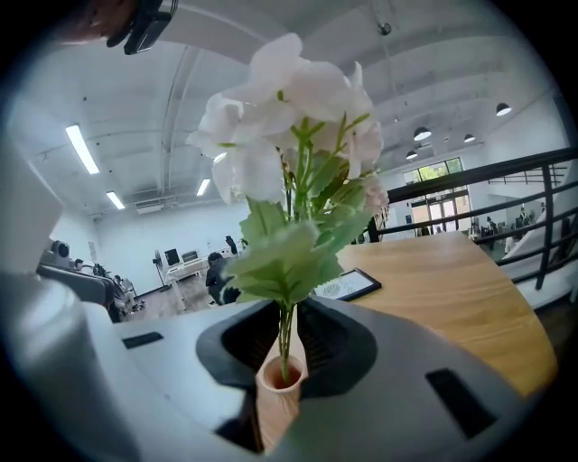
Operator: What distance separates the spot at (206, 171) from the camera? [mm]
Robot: Maybe 4109 mm.
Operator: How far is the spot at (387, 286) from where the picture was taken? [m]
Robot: About 0.321 m from the camera.
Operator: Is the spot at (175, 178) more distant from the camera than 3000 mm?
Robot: Yes.
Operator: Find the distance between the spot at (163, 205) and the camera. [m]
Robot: The spot at (163, 205) sits about 3.706 m away.
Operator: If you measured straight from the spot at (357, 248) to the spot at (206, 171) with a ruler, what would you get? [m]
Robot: It comes to 5.155 m.
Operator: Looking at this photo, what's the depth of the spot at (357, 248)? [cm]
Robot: Depth: 72.7 cm.
